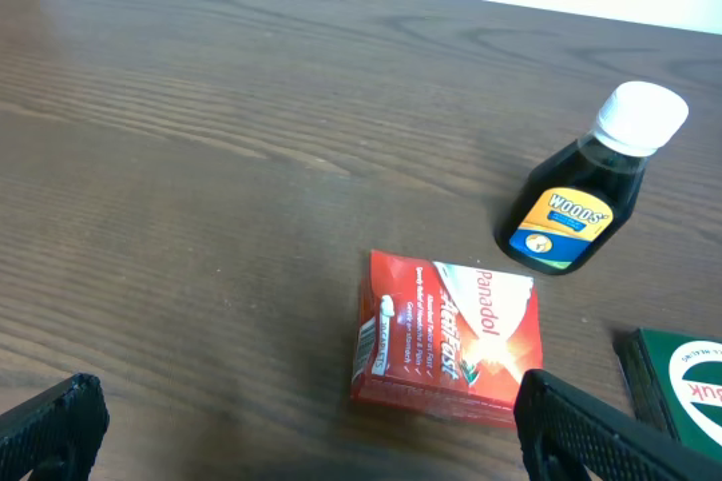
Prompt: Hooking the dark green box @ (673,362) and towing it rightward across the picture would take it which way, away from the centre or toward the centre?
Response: away from the centre

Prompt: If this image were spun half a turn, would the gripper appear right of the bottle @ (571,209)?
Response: yes

